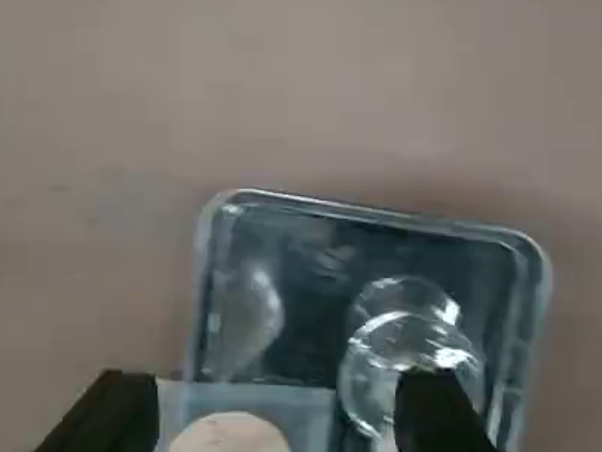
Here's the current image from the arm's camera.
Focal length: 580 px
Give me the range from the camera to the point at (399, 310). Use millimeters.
It's roughly 352 mm from the lens.
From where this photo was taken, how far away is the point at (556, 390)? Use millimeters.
It's 347 mm away.
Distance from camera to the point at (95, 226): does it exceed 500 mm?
No
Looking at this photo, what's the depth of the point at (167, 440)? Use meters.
Depth: 0.361 m.
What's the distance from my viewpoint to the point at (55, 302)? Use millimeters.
Approximately 386 mm.
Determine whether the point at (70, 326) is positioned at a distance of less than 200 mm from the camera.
No
